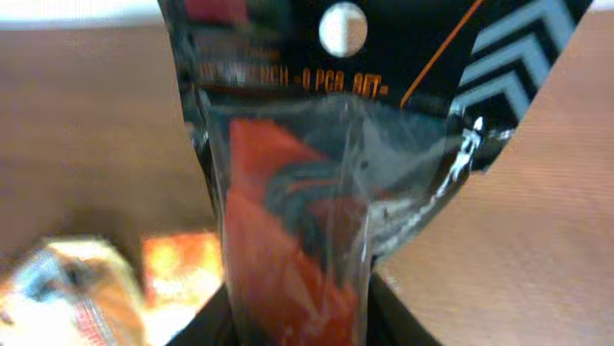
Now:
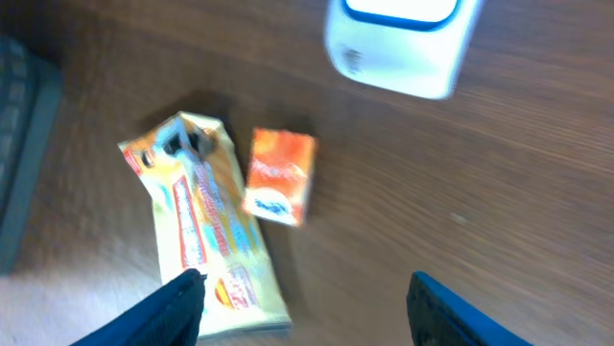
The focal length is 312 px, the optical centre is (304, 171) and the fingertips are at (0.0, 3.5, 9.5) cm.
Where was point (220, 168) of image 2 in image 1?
[111, 300]
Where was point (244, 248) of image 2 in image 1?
out of view
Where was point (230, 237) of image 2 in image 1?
out of view
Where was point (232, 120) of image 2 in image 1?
[121, 236]
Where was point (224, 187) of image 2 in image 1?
[120, 323]
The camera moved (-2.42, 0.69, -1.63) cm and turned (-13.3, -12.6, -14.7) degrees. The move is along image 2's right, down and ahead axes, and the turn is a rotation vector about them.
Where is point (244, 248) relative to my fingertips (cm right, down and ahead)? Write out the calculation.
In image 1: out of view, so can't triangulate
Estimated depth: about 27.2 cm
Right of the camera = (x - centre x) * depth / focal length = (244 - 304) * 27.2 / 312 = -5.2 cm
Down from the camera = (y - centre y) * depth / focal length = (248 - 171) * 27.2 / 312 = 6.7 cm
From the fingertips = (right, down, depth) - fingertips = (-5.2, 6.7, 27.2) - (0.0, 3.5, 9.5) = (-5.2, 3.2, 17.7) cm
Between the fingers? no
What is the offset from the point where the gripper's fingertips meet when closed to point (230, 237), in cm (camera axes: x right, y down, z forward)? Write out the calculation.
In image 1: out of view, so can't triangulate
Estimated depth: about 26.9 cm
Right of the camera = (x - centre x) * depth / focal length = (230 - 304) * 26.9 / 312 = -6.4 cm
Down from the camera = (y - centre y) * depth / focal length = (237 - 171) * 26.9 / 312 = 5.7 cm
From the fingertips = (right, down, depth) - fingertips = (-6.4, 5.7, 26.9) - (0.0, 3.5, 9.5) = (-6.4, 2.2, 17.4) cm
Between the fingers? no
